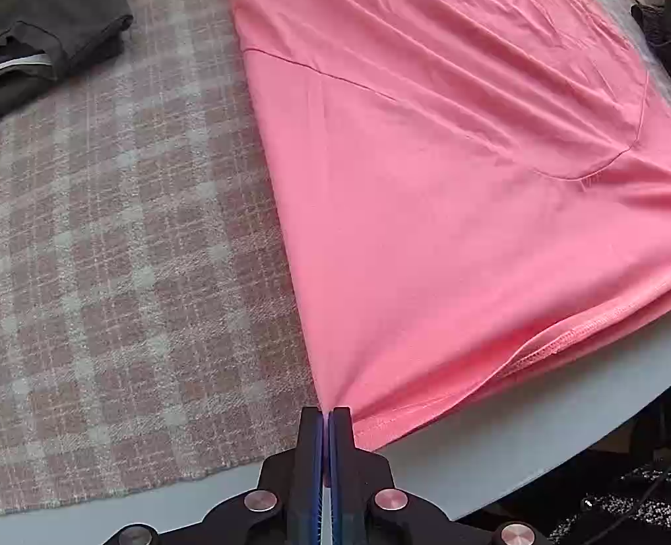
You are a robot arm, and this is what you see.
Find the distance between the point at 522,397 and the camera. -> 0.213 meters.
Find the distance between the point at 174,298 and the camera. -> 0.199 meters.
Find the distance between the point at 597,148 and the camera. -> 0.246 meters.
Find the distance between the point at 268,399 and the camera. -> 0.194 meters.
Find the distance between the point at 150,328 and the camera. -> 0.194 meters.
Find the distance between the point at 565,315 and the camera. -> 0.194 meters.
